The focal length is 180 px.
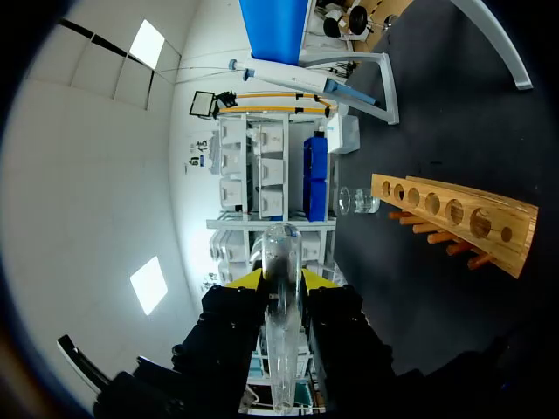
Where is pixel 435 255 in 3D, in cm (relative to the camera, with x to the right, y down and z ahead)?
(22.5, 7.6, 19.5)

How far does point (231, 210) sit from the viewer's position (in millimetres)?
2334

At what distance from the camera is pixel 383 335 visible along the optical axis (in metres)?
0.29

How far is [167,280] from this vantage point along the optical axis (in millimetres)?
2166

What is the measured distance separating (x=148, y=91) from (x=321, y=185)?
7.951ft

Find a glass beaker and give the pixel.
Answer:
(357, 201)

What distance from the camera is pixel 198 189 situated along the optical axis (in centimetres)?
237.9

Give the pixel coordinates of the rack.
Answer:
[455,214]

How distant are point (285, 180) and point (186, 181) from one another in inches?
59.36

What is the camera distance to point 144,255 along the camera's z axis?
5.716 feet

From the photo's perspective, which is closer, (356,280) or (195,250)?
(356,280)

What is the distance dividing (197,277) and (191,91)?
2.94 metres

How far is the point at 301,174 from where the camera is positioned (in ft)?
7.75

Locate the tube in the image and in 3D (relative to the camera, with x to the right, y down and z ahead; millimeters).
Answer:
(281, 296), at (-1, 66, 120)

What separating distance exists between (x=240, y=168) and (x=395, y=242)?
171.1 centimetres

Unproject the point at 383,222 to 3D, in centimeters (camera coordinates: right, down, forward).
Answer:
(22.3, 4.1, 36.4)

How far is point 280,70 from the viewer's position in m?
0.21

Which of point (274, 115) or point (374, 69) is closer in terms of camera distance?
point (374, 69)

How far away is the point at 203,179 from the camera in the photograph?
235.1 cm

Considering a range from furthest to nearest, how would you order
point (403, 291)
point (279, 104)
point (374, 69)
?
point (279, 104) → point (374, 69) → point (403, 291)
